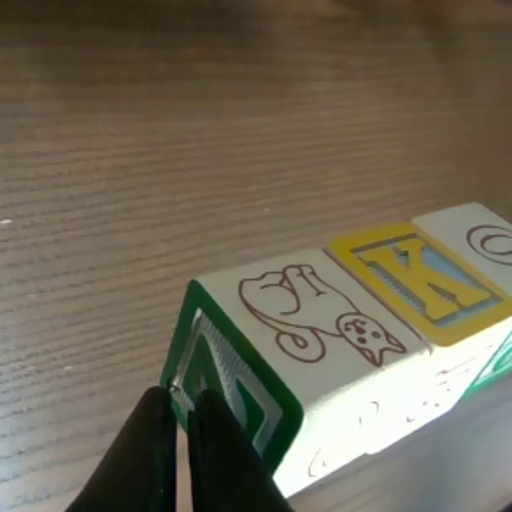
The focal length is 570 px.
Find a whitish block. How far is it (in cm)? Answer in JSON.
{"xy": [291, 341], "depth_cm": 8.9}
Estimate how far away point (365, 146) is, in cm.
26.2
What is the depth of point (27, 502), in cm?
20.2
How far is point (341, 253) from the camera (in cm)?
11.1
